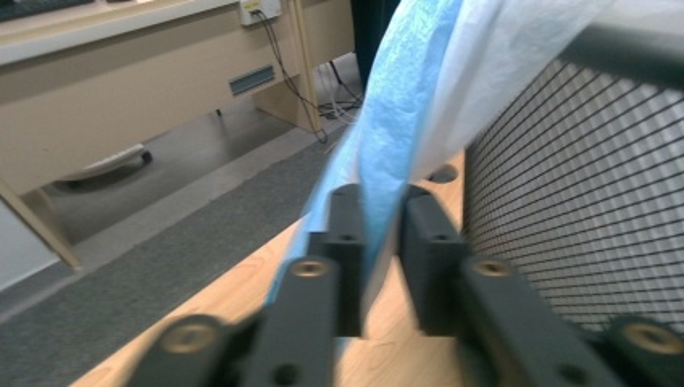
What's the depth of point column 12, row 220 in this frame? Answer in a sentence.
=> The distance from the camera to point column 12, row 220 is 105 centimeters.
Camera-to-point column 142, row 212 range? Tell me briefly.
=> Point column 142, row 212 sits 145 centimeters from the camera.
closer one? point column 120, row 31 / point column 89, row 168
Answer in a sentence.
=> In the comparison between point column 120, row 31 and point column 89, row 168, the closer to the camera is point column 120, row 31.
